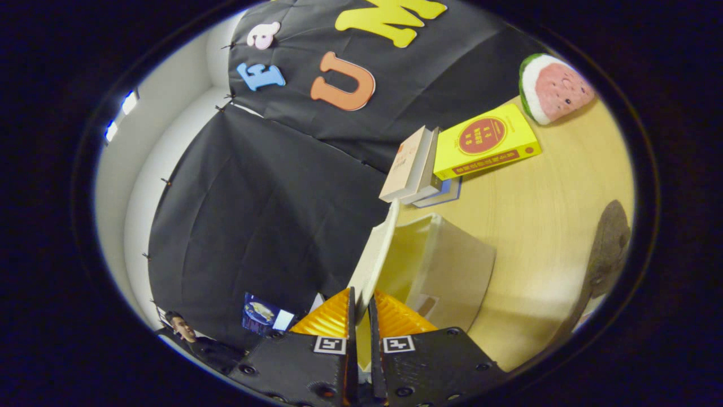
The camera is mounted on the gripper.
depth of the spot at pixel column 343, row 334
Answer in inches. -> 2.8 inches
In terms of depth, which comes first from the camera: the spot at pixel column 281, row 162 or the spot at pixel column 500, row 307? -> the spot at pixel column 500, row 307
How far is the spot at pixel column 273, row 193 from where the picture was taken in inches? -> 41.6 inches
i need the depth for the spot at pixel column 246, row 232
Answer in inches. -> 38.1 inches
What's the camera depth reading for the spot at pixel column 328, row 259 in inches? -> 40.4 inches
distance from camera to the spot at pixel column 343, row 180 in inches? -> 41.4 inches
